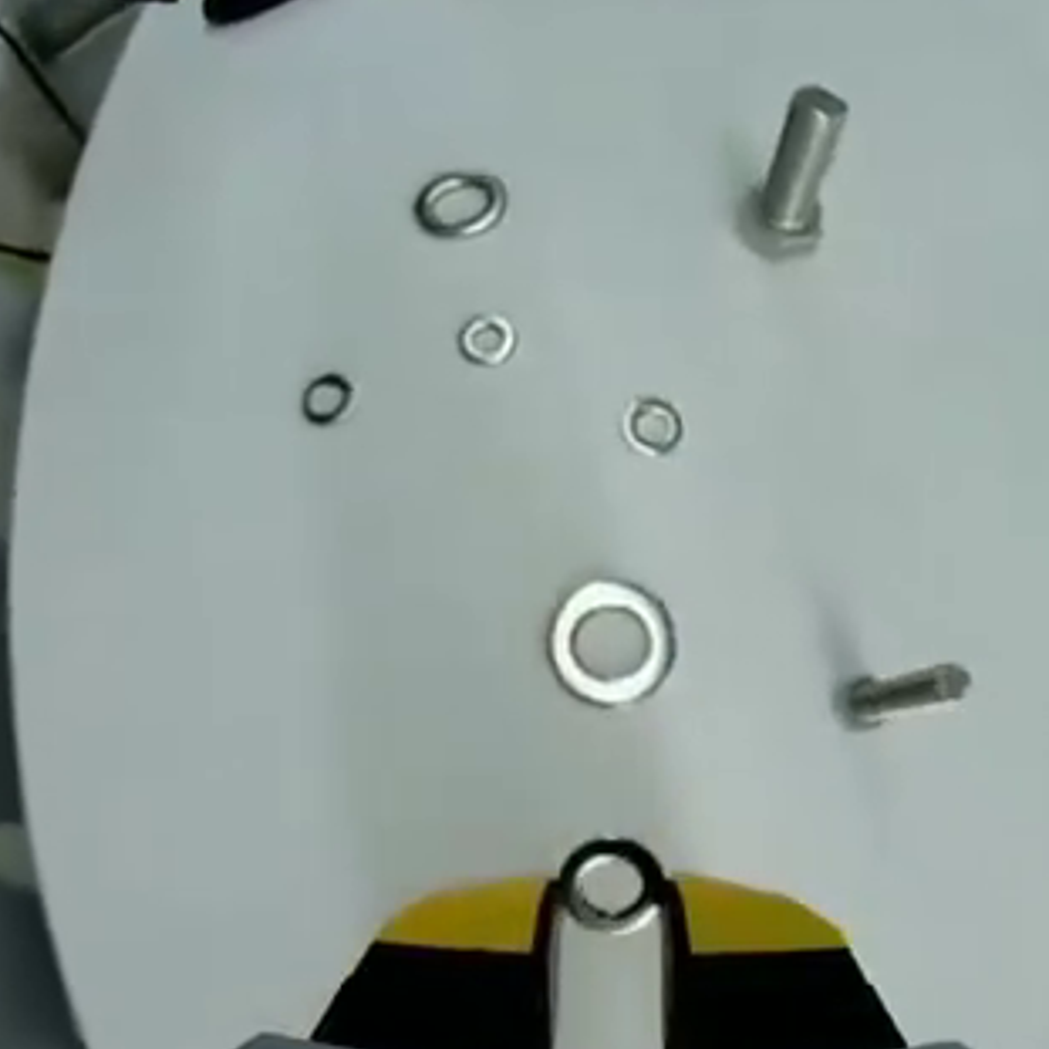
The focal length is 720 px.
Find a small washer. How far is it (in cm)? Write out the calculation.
Pixel: (605, 595)
Edge pixels: (612, 581), (612, 706)
Apparent span = 706 - 581 = 125 px
Actual span ≈ 3.5 cm
Depth = focal length × actual span / apparent span = 720 × 3.5 / 125 = 20.2 cm
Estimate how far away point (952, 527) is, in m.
0.210
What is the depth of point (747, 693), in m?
0.196
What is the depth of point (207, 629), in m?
0.201
